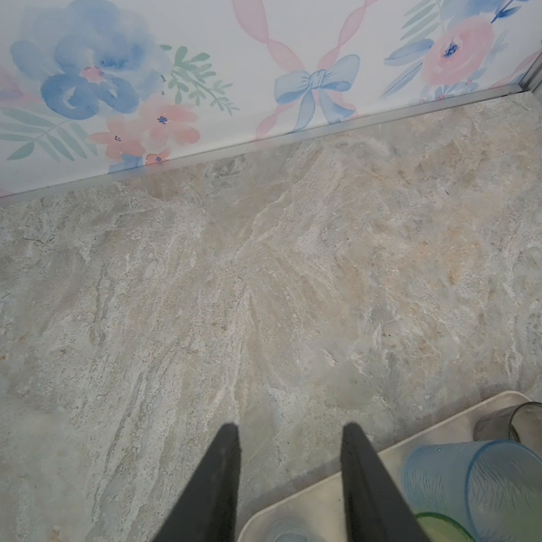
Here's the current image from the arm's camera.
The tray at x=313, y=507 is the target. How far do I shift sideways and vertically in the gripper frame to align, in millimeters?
right: 20 and down: 308
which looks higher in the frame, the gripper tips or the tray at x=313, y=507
the gripper tips
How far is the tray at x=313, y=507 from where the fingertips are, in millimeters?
340
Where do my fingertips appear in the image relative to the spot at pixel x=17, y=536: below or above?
above
